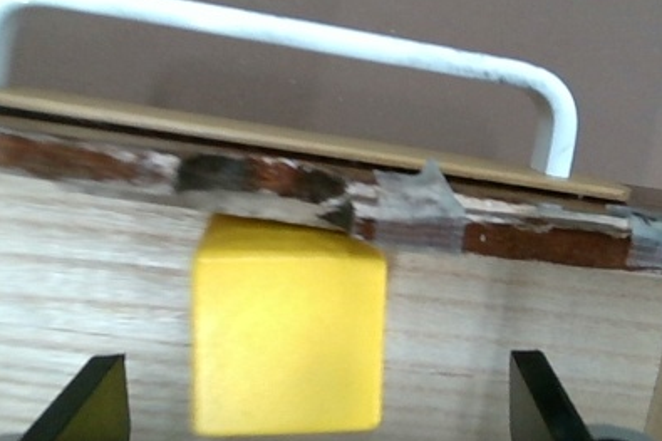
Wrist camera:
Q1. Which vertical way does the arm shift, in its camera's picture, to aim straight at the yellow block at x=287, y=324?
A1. up

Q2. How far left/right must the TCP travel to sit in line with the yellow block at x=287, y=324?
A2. left: 0.7cm

